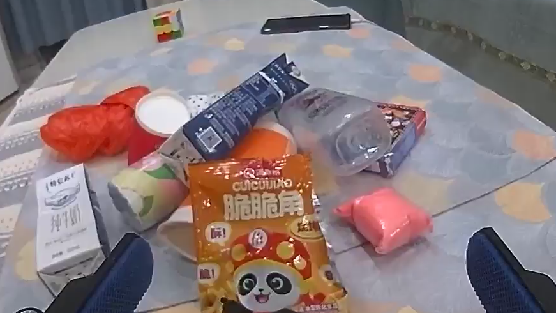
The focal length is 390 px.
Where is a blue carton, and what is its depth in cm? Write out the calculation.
Pixel: (240, 110)
Edge pixels: (218, 99), (246, 134)
Size in pixels = sqrt((246 - 218)**2 + (134 - 99)**2) = 45 px
Physical size ~ 3.3 cm
Depth = focal length * physical size / size in pixels = 390 * 3.3 / 45 = 28.6 cm
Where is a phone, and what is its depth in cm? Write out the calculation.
Pixel: (307, 22)
Edge pixels: (262, 26), (351, 21)
Size in pixels = sqrt((351 - 262)**2 + (26 - 21)**2) = 89 px
Physical size ~ 16.5 cm
Depth = focal length * physical size / size in pixels = 390 * 16.5 / 89 = 72.3 cm
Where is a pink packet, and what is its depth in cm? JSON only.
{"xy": [383, 219], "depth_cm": 24.9}
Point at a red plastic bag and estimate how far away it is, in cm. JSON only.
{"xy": [90, 129], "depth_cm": 37.8}
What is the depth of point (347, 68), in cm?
53.2
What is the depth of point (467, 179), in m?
0.31
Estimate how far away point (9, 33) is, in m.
1.79
